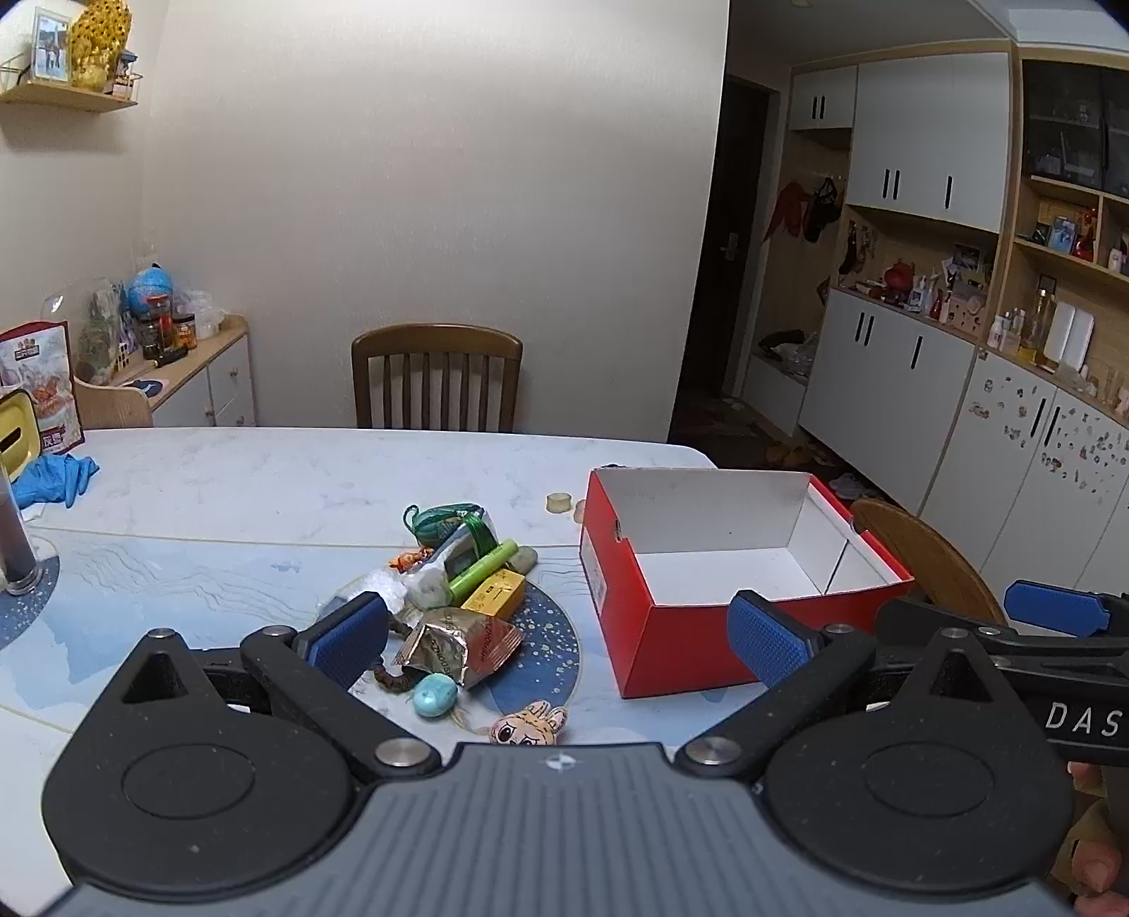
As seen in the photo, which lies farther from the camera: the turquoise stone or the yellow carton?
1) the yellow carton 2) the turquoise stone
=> 1)
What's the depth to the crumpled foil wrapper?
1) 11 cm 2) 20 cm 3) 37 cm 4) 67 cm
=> 3)
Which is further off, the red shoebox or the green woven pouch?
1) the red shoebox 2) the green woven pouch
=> 2)
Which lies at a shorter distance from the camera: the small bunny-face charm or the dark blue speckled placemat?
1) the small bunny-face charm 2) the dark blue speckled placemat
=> 1)
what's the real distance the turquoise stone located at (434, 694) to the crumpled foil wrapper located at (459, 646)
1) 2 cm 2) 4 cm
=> 2)
